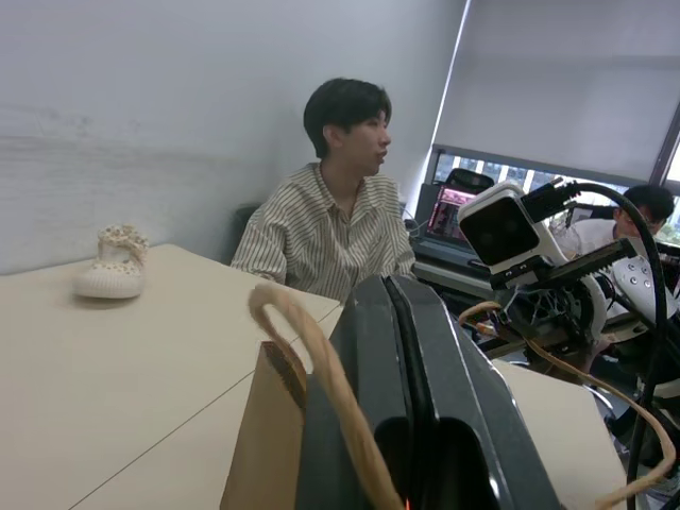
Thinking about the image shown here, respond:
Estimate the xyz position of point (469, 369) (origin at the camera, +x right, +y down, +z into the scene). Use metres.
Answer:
(0.021, 0.017, 0.066)

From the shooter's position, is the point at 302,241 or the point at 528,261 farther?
the point at 302,241

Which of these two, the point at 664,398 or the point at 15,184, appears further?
the point at 15,184

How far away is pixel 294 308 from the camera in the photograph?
3.01 inches

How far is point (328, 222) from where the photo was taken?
3.652ft

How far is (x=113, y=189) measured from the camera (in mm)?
776

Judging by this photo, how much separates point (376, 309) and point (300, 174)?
3.585ft

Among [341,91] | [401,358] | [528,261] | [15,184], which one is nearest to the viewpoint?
[401,358]

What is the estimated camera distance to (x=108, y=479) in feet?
1.027

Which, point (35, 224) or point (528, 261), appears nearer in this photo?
point (528, 261)

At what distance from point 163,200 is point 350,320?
91.0cm

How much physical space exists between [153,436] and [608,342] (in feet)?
1.226

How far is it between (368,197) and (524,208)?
88.8 cm

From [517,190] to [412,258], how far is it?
102.4 centimetres

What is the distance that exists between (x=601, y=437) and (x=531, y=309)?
36.2 cm

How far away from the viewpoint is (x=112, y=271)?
59.3cm

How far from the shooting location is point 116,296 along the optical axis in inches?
23.01

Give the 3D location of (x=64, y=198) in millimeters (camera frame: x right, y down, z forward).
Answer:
(-452, -102, 697)

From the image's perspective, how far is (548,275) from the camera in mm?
260

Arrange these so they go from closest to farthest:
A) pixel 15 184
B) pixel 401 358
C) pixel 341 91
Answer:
1. pixel 401 358
2. pixel 15 184
3. pixel 341 91

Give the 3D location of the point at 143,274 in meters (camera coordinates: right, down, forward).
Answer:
(-0.296, 0.024, 0.649)

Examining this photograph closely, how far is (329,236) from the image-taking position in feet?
3.692

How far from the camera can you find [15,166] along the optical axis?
618mm
